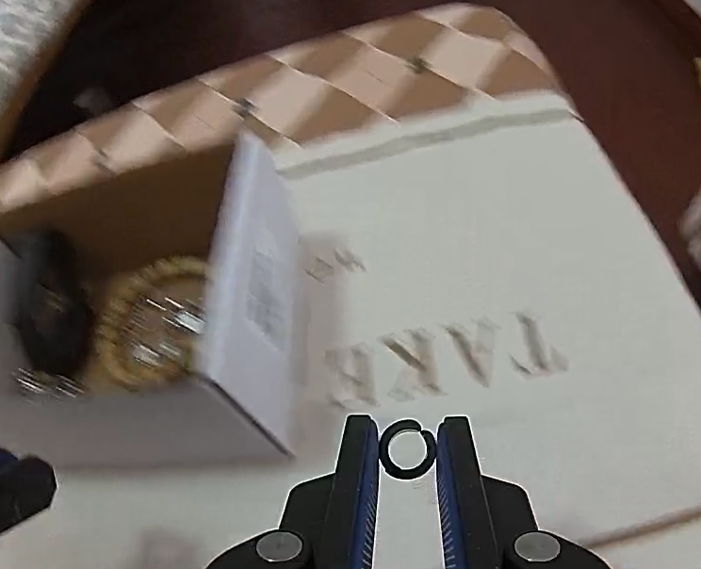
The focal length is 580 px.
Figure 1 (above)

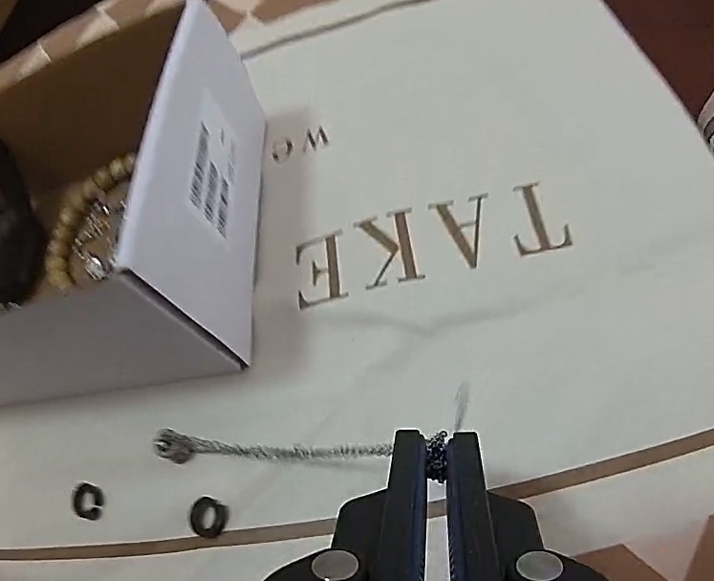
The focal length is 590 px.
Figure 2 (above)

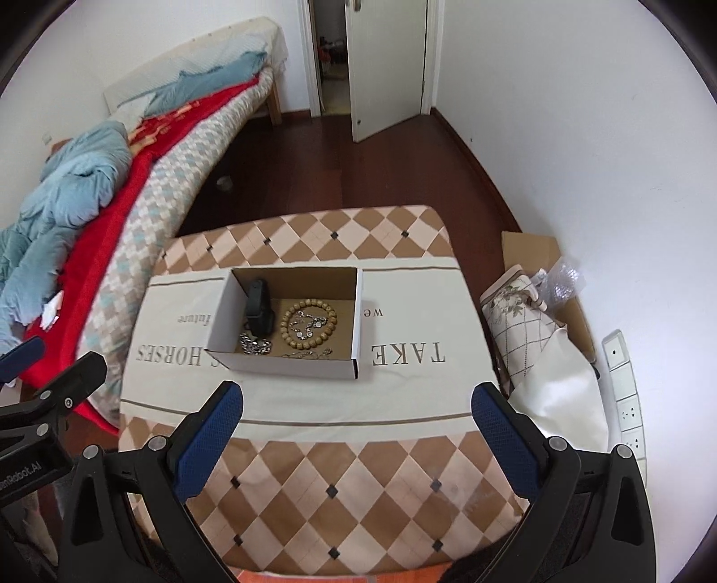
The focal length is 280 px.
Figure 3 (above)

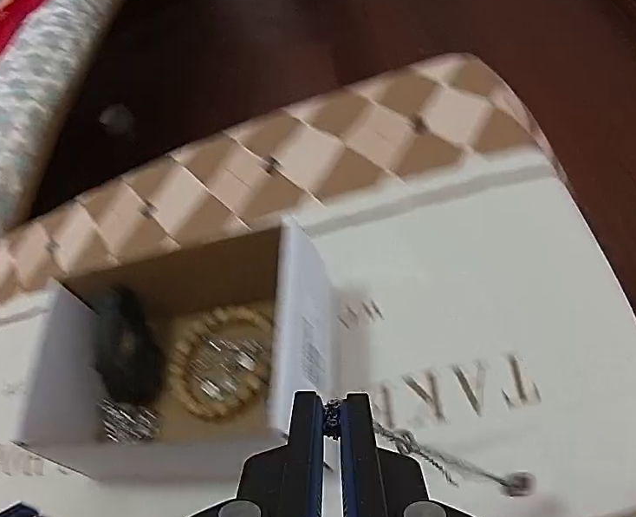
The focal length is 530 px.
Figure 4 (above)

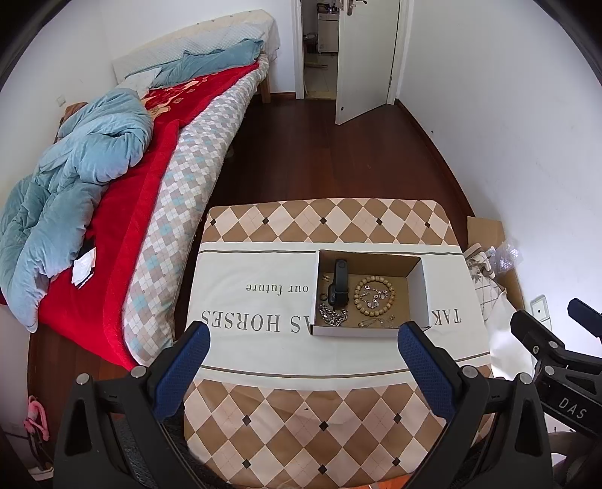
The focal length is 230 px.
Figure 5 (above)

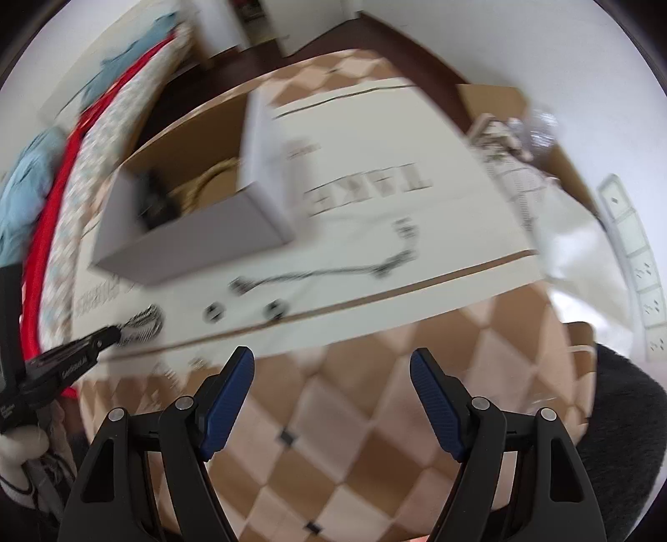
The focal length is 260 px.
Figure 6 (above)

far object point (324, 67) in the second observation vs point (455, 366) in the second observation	point (324, 67) in the second observation
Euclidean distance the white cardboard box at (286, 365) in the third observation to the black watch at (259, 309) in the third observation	0.085 m
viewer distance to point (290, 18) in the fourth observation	1.499 m
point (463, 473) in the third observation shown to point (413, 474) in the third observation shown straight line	0.061 m
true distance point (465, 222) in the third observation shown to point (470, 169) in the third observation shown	0.494 m
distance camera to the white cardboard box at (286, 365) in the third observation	0.299 m
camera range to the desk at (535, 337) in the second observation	0.175 m
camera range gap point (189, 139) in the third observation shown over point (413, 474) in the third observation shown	0.457 m
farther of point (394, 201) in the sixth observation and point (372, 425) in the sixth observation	point (394, 201) in the sixth observation
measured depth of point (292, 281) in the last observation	0.183 m
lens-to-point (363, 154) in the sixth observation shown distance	0.203 m
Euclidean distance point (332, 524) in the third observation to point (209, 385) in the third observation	0.241 m
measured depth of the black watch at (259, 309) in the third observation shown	0.336 m
